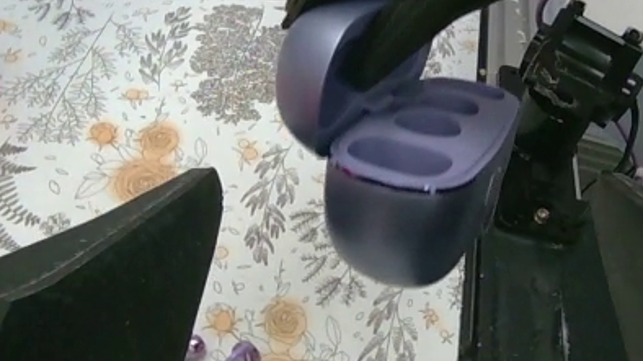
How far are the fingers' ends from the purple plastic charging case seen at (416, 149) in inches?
1.4
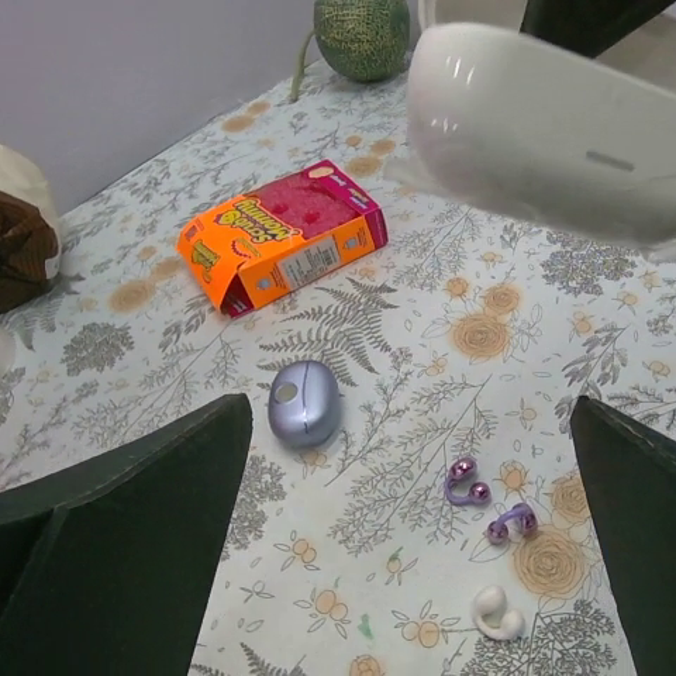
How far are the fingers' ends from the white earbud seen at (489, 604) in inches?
7.6
